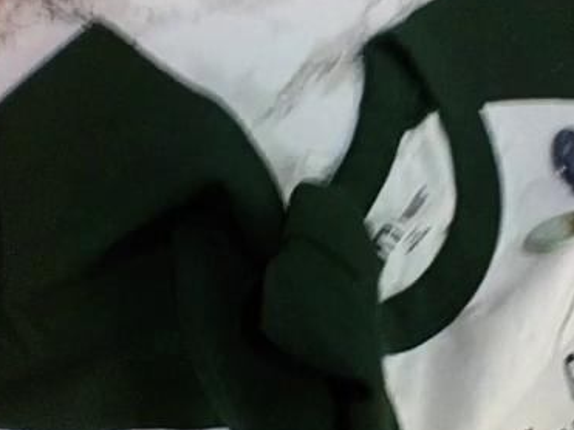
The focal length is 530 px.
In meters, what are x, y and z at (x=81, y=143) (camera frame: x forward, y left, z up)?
(0.201, 0.083, 0.028)

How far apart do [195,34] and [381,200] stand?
12.0 cm

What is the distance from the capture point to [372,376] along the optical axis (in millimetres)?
157

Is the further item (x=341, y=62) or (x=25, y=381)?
(x=341, y=62)

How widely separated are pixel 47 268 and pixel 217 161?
0.079m

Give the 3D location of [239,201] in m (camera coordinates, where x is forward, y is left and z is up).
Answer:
(0.188, 0.017, 0.005)

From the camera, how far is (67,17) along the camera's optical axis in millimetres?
229

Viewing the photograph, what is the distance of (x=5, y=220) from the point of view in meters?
0.191

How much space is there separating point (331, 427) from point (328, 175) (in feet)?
0.400

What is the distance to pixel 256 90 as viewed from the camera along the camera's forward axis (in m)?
0.244

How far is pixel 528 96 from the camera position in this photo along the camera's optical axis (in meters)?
0.273

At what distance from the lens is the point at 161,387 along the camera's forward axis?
0.661ft

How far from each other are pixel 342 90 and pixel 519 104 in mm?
103

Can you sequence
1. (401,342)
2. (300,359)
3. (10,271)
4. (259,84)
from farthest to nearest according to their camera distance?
1. (259,84)
2. (401,342)
3. (10,271)
4. (300,359)

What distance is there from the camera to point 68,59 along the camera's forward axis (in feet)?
0.701

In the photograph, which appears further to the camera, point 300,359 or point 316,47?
point 316,47

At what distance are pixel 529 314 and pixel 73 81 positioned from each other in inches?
8.67

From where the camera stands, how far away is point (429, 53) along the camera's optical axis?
0.260 m

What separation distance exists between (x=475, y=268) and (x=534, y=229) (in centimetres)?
4.7

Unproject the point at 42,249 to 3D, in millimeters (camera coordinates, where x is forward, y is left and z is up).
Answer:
(192, 96, -14)

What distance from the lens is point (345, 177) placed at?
24.6 cm

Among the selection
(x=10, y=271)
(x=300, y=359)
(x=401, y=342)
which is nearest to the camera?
(x=300, y=359)
